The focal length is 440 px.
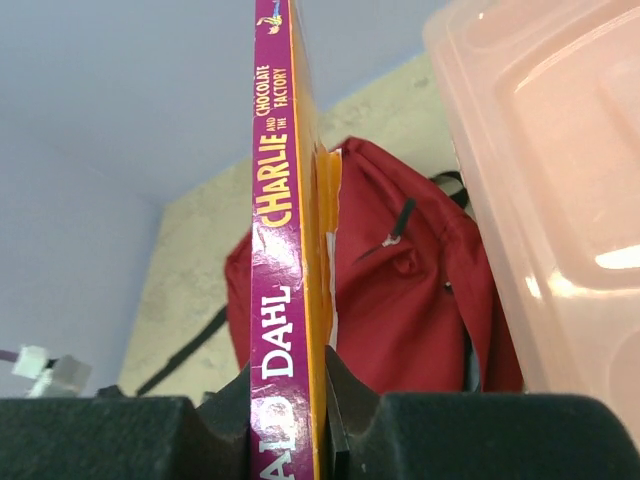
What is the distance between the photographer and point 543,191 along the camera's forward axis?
23.7 centimetres

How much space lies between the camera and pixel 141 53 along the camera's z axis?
0.737m

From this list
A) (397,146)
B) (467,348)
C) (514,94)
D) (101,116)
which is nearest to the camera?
(514,94)

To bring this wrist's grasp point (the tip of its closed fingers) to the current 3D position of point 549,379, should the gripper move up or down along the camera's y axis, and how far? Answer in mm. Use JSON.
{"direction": "down", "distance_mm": 27}

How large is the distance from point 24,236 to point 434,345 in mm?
816

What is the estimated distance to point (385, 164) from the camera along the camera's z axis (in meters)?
0.525

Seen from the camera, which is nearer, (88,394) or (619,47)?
(619,47)

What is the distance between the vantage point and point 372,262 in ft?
1.473

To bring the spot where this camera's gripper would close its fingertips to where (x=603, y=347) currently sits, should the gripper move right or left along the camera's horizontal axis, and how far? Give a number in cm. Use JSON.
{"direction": "right", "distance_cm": 13.2}

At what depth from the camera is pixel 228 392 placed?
3.64 inches

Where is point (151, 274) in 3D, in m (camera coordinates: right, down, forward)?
(-0.385, 0.079, 0.973)

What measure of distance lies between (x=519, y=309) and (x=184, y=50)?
0.701 metres

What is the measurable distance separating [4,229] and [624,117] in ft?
3.130

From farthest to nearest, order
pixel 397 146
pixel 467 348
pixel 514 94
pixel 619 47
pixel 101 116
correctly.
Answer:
pixel 101 116
pixel 397 146
pixel 467 348
pixel 514 94
pixel 619 47

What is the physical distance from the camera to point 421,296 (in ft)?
1.419

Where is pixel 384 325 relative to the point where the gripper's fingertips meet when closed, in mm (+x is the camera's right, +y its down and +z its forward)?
(71, 47, 284)

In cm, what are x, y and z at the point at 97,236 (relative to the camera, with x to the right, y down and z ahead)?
(-49.7, -0.8, 94.6)

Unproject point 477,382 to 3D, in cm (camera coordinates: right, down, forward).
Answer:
(13.0, 11.8, 36.1)

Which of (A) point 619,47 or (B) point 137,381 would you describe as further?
(B) point 137,381

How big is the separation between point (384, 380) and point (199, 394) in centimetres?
40.8

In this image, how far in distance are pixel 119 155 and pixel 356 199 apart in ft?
2.208

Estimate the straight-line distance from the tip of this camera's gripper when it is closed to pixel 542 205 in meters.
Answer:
0.164

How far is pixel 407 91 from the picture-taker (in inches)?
26.95

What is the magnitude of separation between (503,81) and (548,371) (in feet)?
0.599

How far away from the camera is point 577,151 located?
0.770 ft

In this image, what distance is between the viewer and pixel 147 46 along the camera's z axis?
0.726 metres

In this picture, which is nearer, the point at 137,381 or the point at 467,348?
the point at 467,348
